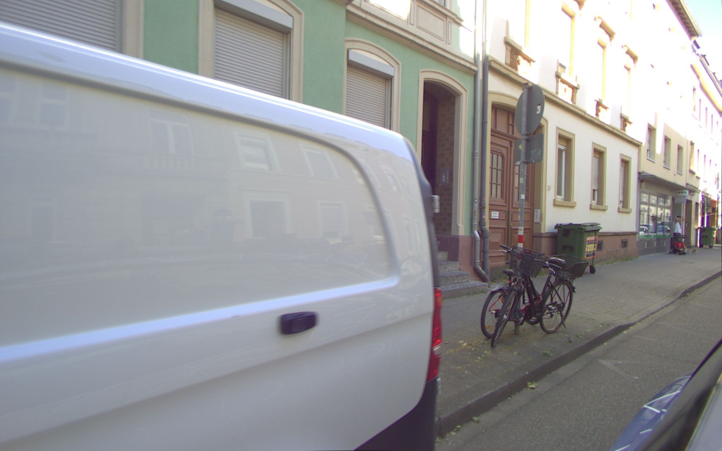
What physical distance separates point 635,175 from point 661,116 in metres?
4.47

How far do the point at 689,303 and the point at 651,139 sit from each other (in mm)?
13046

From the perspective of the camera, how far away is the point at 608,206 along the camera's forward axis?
1291 cm

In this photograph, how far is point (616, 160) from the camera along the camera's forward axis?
13.5 m

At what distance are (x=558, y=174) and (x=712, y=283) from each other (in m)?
4.62

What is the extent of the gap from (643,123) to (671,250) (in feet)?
22.7

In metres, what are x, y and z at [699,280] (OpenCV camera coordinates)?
(8.64, 1.44, 9.41)

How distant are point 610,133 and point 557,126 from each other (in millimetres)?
4424

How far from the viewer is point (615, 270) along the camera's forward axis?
10.6 m

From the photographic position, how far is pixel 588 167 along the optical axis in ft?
38.9

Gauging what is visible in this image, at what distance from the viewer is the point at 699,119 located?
884 inches

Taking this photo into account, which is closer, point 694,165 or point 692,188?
point 692,188

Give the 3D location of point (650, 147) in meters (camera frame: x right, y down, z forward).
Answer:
(13.63, -3.30, 17.30)

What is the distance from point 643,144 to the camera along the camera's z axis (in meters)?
15.5

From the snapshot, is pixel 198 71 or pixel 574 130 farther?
pixel 574 130

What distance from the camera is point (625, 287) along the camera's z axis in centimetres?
848

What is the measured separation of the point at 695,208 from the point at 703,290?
773 inches

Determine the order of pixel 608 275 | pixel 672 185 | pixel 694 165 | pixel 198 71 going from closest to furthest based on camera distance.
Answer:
pixel 198 71 → pixel 608 275 → pixel 672 185 → pixel 694 165

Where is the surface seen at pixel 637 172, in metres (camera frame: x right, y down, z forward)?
(11.50, -1.92, 15.23)

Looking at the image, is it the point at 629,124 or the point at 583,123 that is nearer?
the point at 583,123

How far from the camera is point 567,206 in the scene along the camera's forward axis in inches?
427

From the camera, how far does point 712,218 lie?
88.1 feet

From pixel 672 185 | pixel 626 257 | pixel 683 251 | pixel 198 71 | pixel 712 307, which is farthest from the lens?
pixel 672 185
